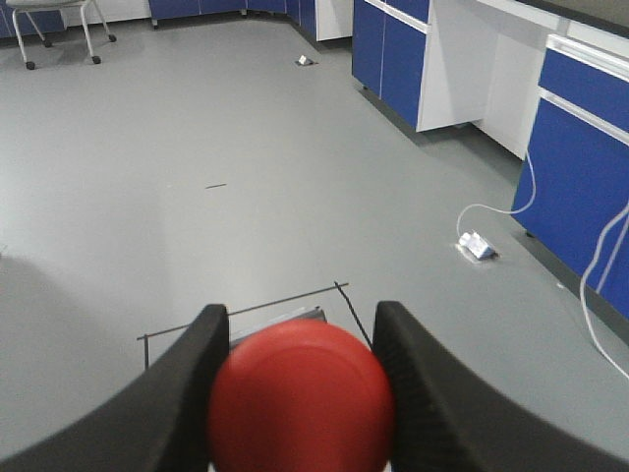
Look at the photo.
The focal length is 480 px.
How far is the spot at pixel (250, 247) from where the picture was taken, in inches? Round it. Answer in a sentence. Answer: The spot at pixel (250, 247) is at a depth of 67 in.
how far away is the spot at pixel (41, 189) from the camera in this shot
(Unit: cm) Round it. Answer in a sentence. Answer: The camera sees the spot at pixel (41, 189) at a depth of 208 cm.
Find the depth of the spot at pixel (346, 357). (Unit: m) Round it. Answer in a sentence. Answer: In this image, the depth of the spot at pixel (346, 357) is roughly 0.09 m.
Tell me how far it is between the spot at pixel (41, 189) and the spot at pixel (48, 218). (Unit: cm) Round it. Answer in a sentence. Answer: The distance from the spot at pixel (41, 189) to the spot at pixel (48, 218) is 25 cm.
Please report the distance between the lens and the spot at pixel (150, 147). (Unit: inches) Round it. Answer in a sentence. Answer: Measured from the camera, the spot at pixel (150, 147) is 92 in away.
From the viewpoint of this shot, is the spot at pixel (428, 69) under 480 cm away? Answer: yes
